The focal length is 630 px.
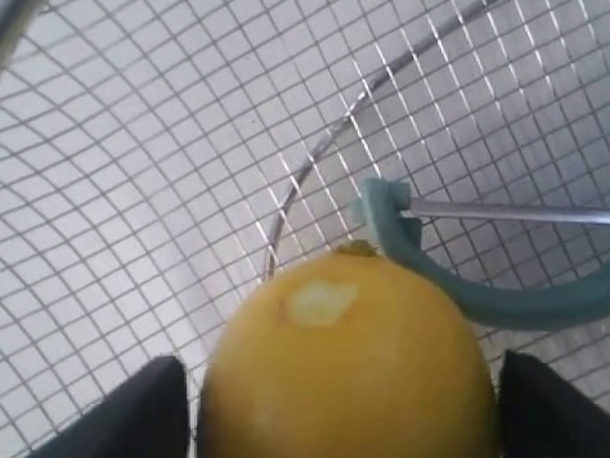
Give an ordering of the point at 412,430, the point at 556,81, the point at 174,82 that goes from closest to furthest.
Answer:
the point at 412,430, the point at 556,81, the point at 174,82

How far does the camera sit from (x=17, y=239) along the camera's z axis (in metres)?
0.181

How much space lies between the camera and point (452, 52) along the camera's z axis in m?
0.148

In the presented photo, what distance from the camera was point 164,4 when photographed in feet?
0.540

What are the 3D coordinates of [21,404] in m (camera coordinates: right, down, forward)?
(-0.081, 0.050, 0.187)

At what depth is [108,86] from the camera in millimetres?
173

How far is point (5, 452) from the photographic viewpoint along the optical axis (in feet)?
0.618

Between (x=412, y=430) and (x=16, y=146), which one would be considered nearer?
(x=412, y=430)

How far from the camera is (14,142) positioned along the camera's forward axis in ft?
0.584

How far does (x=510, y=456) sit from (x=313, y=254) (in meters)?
0.069

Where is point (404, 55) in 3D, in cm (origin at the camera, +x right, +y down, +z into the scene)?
(2.4, -4.1, 14.9)

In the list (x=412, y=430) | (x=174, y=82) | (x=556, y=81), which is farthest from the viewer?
(x=174, y=82)

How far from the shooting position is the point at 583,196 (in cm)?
14.8

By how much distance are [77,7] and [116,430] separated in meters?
0.124

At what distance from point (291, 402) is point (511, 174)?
86 millimetres

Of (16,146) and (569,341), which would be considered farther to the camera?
(16,146)

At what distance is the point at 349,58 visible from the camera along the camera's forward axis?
152 mm

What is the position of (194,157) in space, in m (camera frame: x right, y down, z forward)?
(-0.029, -0.019, 0.167)

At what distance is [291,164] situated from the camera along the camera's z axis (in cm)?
15.8

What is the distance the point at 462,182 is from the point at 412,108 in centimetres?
2.1

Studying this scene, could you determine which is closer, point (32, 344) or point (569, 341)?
point (569, 341)

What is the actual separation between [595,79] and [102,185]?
0.128 metres

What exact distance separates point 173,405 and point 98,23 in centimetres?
11.0
